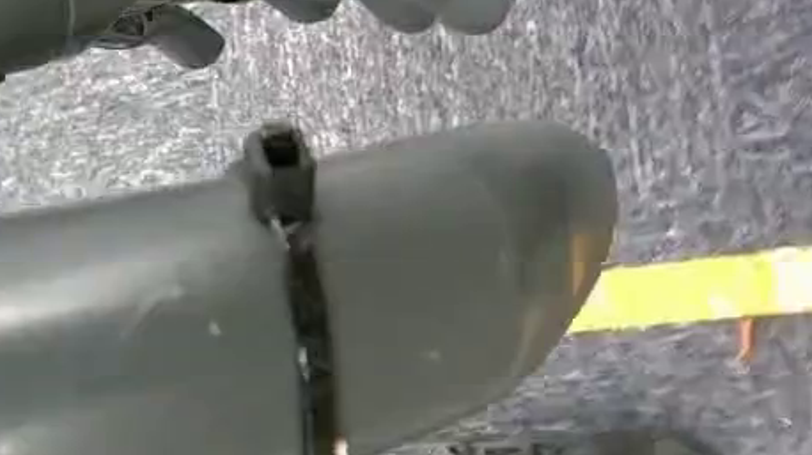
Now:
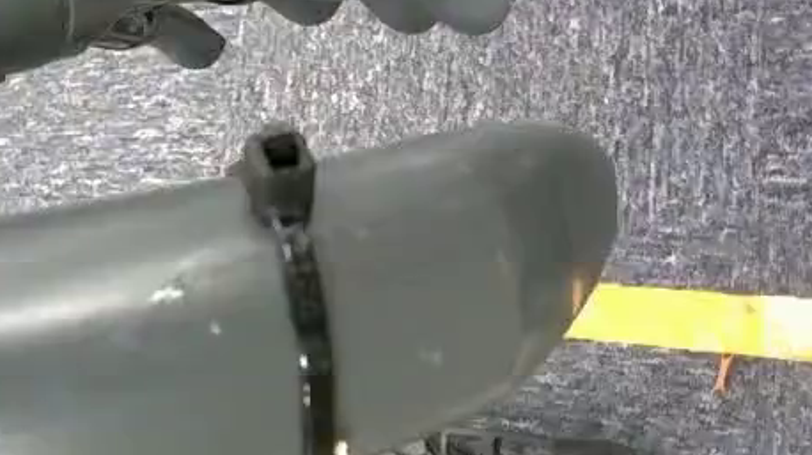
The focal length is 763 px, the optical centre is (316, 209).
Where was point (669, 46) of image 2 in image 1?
[626, 29]
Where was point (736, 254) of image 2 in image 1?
[733, 215]
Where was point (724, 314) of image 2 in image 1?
[734, 277]
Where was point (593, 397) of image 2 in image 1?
[622, 385]
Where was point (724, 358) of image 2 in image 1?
[743, 322]
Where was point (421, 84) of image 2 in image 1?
[395, 111]
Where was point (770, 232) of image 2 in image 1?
[762, 188]
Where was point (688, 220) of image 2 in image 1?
[679, 191]
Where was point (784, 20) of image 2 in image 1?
out of view
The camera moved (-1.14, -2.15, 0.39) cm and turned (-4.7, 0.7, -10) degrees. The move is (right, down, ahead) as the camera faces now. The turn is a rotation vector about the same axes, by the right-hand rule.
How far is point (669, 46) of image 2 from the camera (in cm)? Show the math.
In image 1: (626, 29)
Lens distortion: small
With the camera's turn undone = (626, 29) rotated by (4.7, -0.7, 10) degrees = (654, 20)
Shift in y = 20 - 46 = -26 px
Pixels from centre = 20 - 209 = -189 px
Depth = (focal length * move down - pixels from centre * move ahead) / shift = (763 * (-2.15) - (-189) * 0.39) / (-26) = (-1640.45 - (-73.71)) / (-26) = -1566.74 / (-26) = 60.3 cm
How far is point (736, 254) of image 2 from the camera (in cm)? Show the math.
In image 1: (733, 215)
Lens distortion: small
With the camera's turn undone = (733, 215) rotated by (4.7, -0.7, 10) degrees = (719, 224)
Shift in y = 224 - 254 = -30 px
Pixels from centre = 224 - 209 = 15 px
Depth = (focal length * move down - pixels from centre * move ahead) / shift = (763 * (-2.15) - 15 * 0.39) / (-30) = (-1640.45 - 5.85) / (-30) = -1646.3 / (-30) = 54.9 cm
